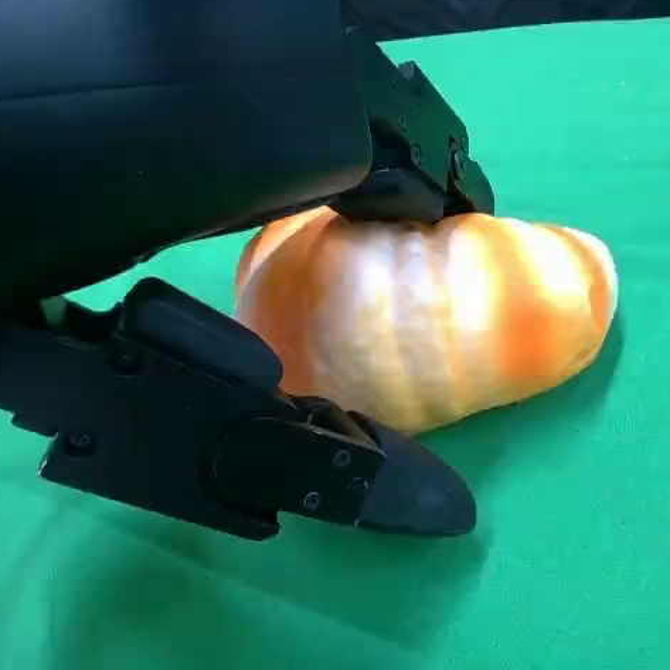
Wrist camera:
How wide is the orange-and-white bread from the gripper's point of view? Answer: 4.8 centimeters.
how far away is the orange-and-white bread from the camera in this shot Answer: 12.1 centimeters.
How long is it, the orange-and-white bread? Answer: 9.0 centimeters.
